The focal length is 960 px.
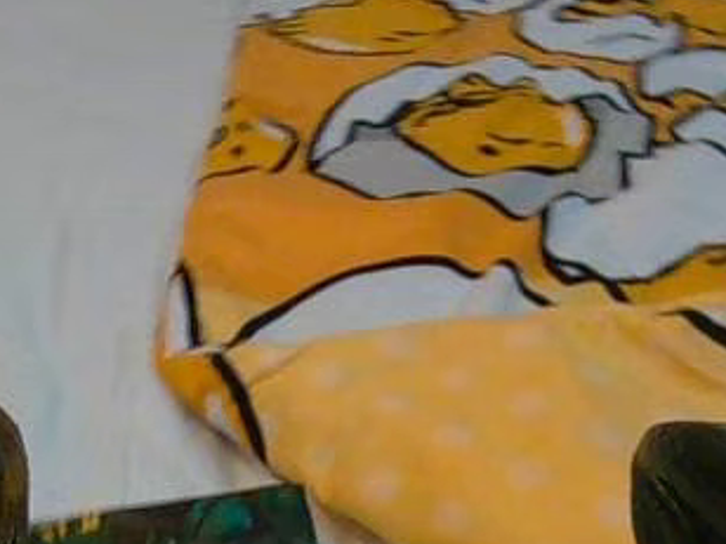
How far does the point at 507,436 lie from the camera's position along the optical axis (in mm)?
298

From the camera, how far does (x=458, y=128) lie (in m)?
0.551

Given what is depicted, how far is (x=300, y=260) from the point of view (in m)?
0.431

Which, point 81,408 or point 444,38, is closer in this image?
point 81,408

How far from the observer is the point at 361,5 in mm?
769

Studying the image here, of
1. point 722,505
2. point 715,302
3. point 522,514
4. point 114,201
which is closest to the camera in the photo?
point 722,505

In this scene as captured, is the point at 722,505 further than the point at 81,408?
No

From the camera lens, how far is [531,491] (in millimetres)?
280

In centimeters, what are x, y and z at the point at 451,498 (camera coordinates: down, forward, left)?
(6.7, 28.3, -2.5)

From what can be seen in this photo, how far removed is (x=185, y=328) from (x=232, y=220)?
0.089 meters

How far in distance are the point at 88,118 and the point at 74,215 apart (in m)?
0.137

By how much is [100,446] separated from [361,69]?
379 mm

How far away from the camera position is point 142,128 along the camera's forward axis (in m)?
0.593

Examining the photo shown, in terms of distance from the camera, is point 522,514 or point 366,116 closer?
point 522,514

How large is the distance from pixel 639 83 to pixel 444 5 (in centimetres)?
20.9

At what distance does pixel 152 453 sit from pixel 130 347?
2.84 inches

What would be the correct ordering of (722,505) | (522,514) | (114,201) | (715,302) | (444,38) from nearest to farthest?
(722,505)
(522,514)
(715,302)
(114,201)
(444,38)

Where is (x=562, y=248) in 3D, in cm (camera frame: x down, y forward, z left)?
(-0.9, 43.9, -8.6)

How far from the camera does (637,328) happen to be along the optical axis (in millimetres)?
336

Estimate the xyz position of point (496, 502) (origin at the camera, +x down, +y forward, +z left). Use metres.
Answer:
(0.067, 0.278, -0.038)

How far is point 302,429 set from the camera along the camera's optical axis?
316mm

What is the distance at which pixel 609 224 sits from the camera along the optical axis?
45.9 cm

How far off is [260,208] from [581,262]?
15.2 cm
